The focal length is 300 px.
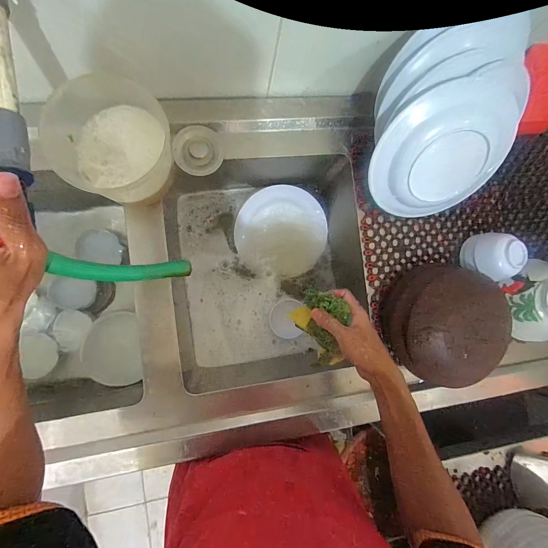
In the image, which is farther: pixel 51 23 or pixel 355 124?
pixel 355 124

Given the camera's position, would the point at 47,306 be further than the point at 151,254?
Yes

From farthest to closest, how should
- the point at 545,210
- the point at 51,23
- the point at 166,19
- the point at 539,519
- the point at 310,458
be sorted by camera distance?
the point at 545,210
the point at 539,519
the point at 310,458
the point at 166,19
the point at 51,23

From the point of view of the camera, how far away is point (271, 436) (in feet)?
1.650

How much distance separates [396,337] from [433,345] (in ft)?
0.196

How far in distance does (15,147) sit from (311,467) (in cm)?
51.6

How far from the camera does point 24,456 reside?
277mm

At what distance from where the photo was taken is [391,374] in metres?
0.381

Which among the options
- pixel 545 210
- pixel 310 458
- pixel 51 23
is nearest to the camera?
pixel 51 23

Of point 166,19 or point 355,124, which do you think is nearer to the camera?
point 166,19

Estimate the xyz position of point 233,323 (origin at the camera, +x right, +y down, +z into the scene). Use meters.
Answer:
(-0.095, 0.115, 0.689)

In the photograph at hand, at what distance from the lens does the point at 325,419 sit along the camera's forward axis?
51.6 centimetres

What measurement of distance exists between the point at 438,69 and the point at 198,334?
632 millimetres

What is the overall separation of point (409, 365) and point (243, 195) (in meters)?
0.498

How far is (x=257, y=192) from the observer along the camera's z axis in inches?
27.60

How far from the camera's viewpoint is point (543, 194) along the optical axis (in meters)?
0.615

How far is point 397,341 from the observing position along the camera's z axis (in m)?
0.520

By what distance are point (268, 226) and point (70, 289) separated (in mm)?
465

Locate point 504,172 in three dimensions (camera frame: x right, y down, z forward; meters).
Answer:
(0.477, -0.210, 0.612)

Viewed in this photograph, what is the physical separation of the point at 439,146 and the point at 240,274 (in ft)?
1.507

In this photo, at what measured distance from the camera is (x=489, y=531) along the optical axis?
504 mm

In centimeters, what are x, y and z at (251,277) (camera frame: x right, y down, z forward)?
(-5.4, 0.9, 70.5)

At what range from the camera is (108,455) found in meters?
0.471
